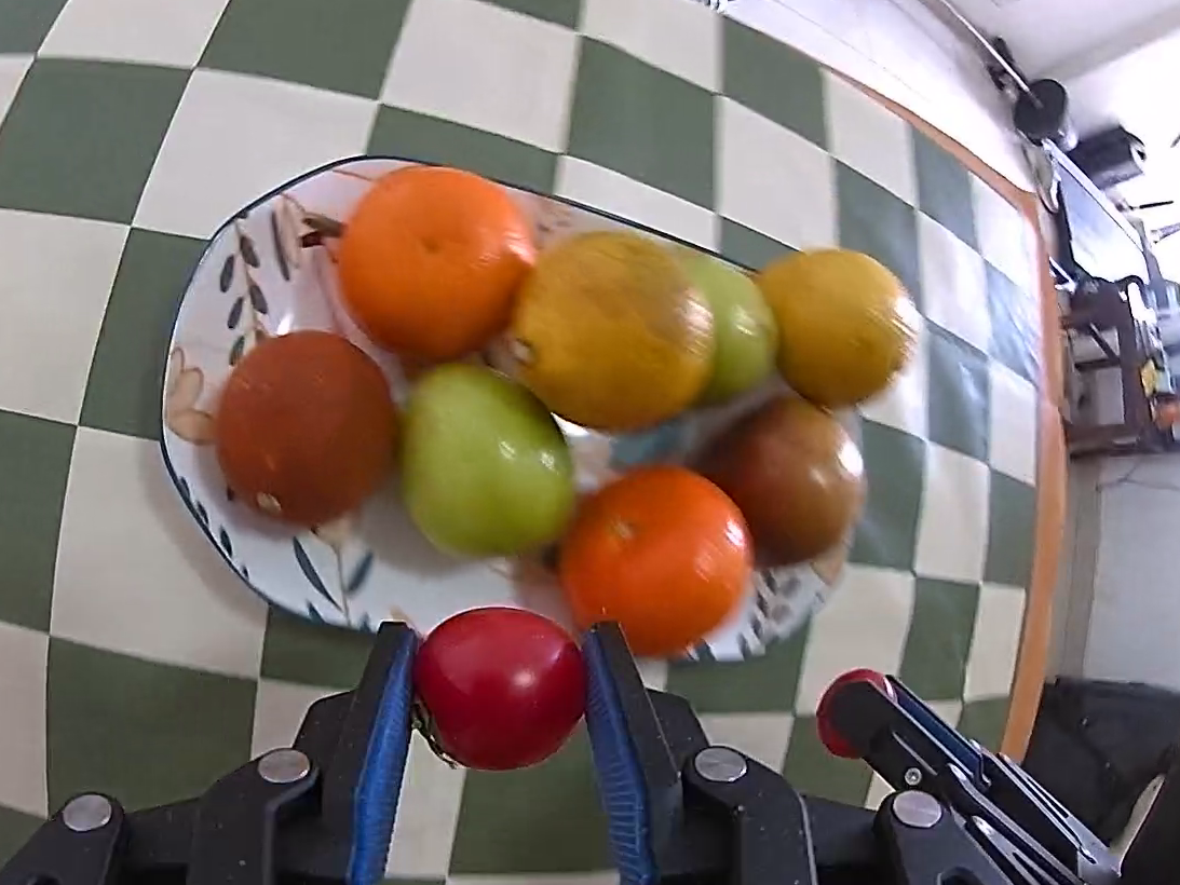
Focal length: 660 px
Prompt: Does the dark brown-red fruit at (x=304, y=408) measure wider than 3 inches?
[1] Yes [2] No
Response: 2

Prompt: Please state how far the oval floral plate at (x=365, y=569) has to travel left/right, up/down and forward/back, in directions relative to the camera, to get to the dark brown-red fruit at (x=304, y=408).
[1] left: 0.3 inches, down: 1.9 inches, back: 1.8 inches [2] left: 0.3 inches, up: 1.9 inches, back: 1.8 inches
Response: 2

